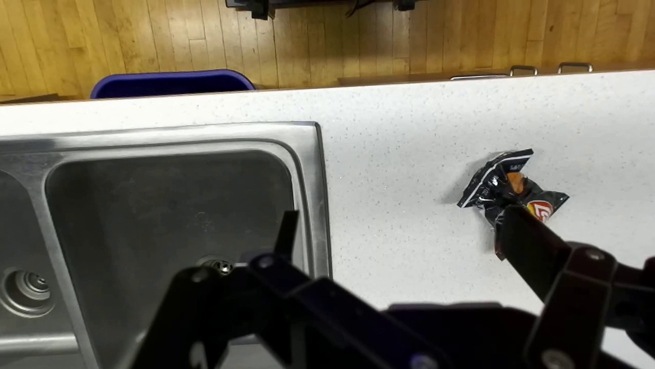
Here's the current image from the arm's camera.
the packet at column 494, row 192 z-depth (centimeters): 48.4
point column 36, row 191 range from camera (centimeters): 53.9
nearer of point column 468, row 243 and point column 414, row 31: point column 468, row 243
